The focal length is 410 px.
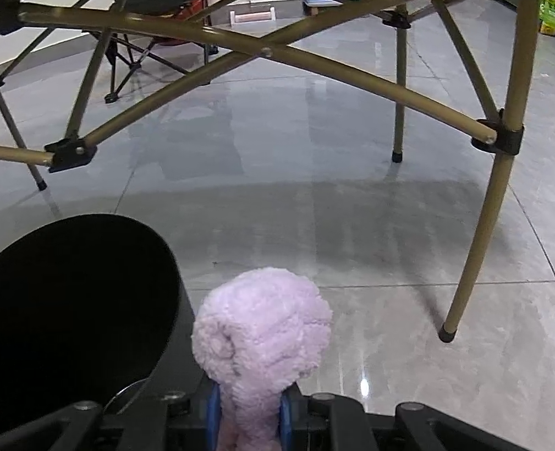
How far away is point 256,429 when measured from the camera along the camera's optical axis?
0.10 m

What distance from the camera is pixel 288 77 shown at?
1.18 meters

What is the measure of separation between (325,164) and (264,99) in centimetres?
36.0

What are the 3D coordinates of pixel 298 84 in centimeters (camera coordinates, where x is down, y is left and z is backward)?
(-40.8, -6.5, -113.4)

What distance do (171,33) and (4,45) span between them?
221.2 centimetres

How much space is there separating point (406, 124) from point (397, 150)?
176 millimetres

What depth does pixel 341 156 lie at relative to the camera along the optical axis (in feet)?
2.77

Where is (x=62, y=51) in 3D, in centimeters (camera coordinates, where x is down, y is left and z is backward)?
(-97.7, 111.6, -183.3)

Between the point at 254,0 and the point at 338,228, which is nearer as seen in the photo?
the point at 338,228

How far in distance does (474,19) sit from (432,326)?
202.6 cm

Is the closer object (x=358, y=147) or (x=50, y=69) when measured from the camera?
(x=358, y=147)

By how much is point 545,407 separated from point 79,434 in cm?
56.3

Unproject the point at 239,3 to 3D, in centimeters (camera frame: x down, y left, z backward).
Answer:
(-104.2, 15.6, -169.3)

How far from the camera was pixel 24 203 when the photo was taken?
0.85 metres

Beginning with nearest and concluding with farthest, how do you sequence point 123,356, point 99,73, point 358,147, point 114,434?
point 114,434, point 123,356, point 358,147, point 99,73

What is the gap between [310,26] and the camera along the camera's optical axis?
27.3 cm

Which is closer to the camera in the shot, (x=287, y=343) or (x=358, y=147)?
(x=287, y=343)

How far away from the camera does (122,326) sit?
41.7 centimetres

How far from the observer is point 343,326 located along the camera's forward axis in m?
0.54

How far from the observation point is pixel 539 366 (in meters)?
0.46

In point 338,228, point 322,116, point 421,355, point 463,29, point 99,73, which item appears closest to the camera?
point 421,355

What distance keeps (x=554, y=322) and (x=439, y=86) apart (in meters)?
0.81

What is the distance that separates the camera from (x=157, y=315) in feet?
1.30
